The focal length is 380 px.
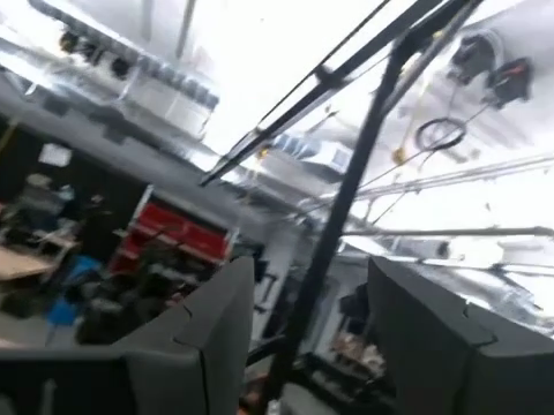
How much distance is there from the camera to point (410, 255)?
4.322 m

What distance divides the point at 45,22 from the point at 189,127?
5.620 ft

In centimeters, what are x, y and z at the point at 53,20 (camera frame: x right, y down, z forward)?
(-219.7, -184.5, 366.9)

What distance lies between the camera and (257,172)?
4.580 meters

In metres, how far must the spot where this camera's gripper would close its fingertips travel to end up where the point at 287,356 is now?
0.762

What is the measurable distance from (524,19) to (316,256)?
1.888 m

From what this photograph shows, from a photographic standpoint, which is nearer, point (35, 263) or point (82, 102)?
point (35, 263)

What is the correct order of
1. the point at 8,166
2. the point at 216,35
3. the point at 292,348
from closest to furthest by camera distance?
1. the point at 292,348
2. the point at 216,35
3. the point at 8,166

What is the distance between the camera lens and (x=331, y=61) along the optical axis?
7.627ft

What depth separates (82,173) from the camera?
12.949 ft

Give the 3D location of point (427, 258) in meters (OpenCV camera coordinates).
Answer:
(1.688, 0.576, 4.163)

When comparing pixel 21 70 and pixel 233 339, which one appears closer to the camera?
pixel 233 339

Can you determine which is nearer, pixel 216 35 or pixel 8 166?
pixel 216 35

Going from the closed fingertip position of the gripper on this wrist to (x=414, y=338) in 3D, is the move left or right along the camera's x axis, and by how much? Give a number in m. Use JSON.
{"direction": "right", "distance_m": 0.018}

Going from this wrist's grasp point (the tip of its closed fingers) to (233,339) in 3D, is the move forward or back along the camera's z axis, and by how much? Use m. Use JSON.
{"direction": "back", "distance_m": 0.031}

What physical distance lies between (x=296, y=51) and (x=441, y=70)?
98.2 cm

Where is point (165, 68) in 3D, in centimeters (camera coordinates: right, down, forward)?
(-107.1, -133.7, 359.9)

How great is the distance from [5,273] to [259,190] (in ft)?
10.735

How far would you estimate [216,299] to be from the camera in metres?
0.077

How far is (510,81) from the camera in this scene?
7.213ft

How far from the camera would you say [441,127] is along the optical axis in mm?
2777

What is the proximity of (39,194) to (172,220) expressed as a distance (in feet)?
4.051

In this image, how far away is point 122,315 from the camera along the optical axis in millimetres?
566

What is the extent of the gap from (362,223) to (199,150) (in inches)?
84.53

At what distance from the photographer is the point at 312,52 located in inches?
101.53

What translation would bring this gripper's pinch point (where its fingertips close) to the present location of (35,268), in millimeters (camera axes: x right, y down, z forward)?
(-1301, 304, 1872)

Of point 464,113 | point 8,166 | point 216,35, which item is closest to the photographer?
point 464,113
